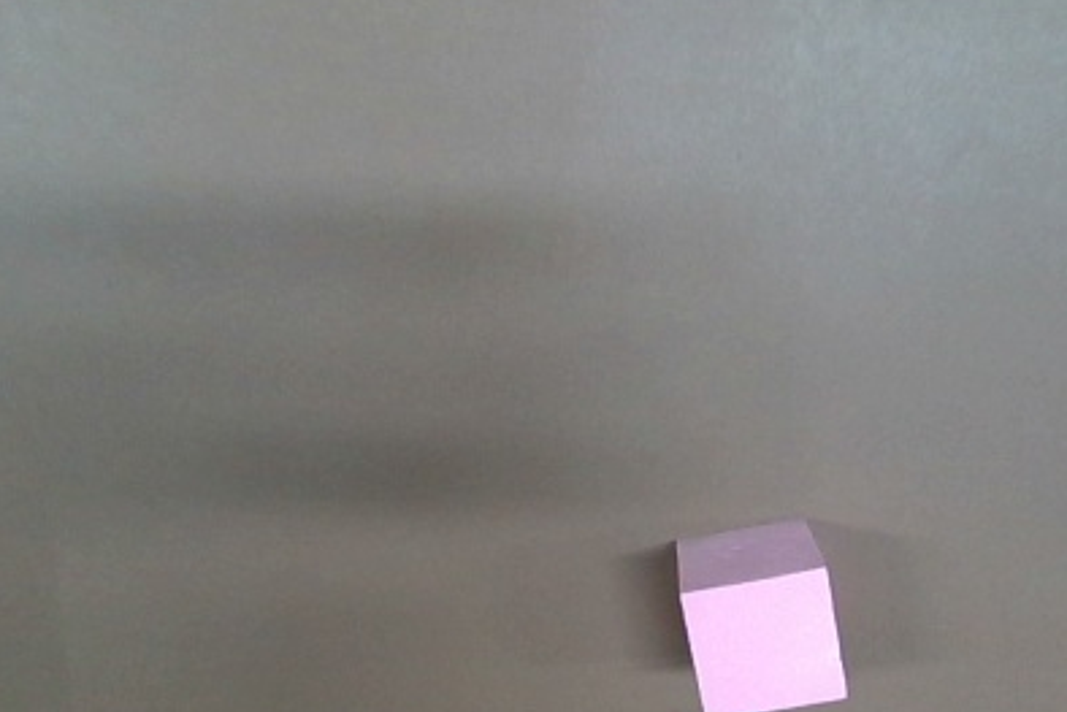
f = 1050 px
> How much jaw opening does the pink block at pixel (759, 602) require?
5.9 centimetres
> depth from camera for the pink block at pixel (759, 602)
42.0 centimetres
